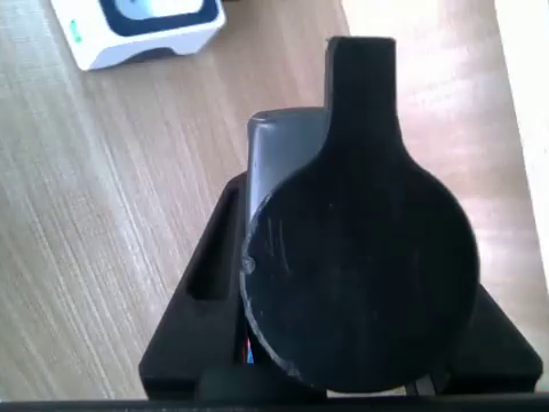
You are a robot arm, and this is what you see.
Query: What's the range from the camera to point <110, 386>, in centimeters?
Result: 31.8cm
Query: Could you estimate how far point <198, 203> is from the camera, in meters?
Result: 0.363m
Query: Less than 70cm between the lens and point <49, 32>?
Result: Yes
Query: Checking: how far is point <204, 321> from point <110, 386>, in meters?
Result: 0.302m
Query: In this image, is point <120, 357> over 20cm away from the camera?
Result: Yes
